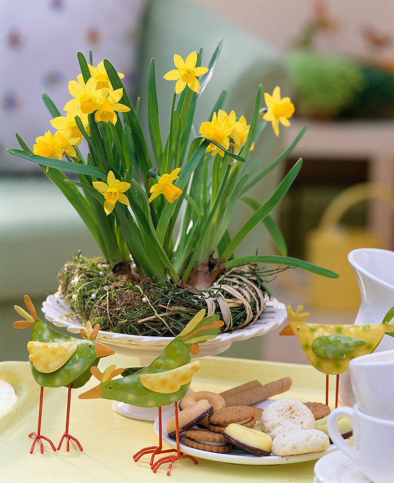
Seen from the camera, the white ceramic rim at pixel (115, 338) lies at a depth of 38 inches.
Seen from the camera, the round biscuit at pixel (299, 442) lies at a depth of 34 inches.
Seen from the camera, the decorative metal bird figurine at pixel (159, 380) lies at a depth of 34 inches.
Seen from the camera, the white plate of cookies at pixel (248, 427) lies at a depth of 36 inches.
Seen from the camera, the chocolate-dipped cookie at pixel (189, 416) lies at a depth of 36 inches.
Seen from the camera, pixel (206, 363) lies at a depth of 51 inches.
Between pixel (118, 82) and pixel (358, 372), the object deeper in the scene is pixel (118, 82).
